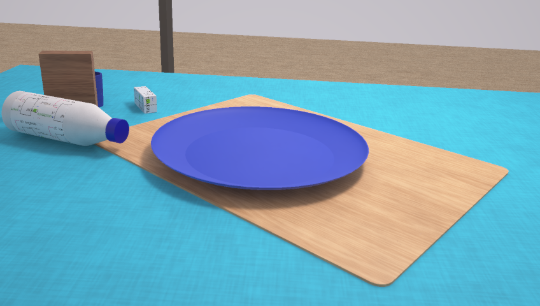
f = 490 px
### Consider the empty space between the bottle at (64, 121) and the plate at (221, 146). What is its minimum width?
about 0.032 metres

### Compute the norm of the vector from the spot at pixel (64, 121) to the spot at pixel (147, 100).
about 0.172 metres

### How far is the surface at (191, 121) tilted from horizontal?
about 28 deg

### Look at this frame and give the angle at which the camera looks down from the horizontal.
about 23 deg

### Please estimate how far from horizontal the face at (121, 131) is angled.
about 90 deg

